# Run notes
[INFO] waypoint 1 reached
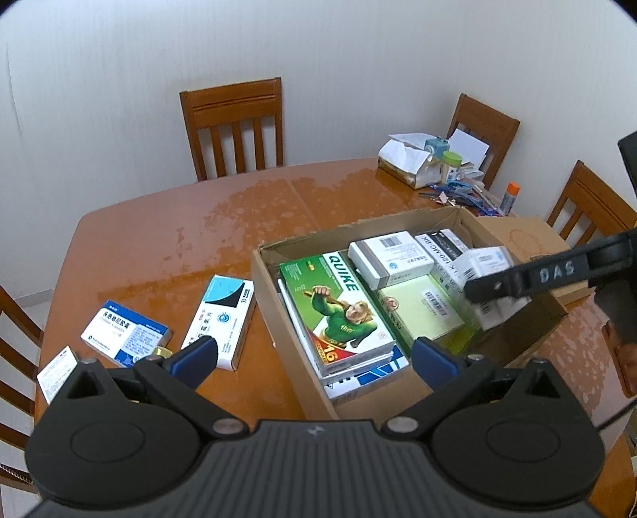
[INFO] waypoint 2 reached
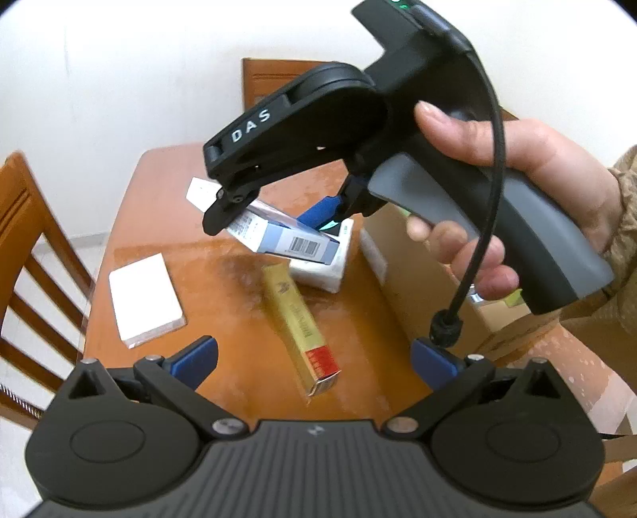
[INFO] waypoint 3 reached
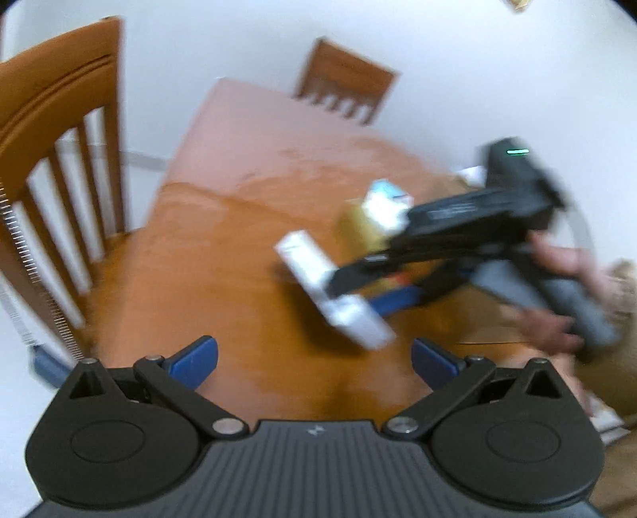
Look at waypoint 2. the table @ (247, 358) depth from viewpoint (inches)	11
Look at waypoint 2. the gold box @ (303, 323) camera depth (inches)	10
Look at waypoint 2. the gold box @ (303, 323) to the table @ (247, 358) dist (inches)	3
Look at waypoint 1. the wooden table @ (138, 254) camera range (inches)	17
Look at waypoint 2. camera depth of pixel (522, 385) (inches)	3
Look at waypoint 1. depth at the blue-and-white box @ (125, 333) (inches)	12
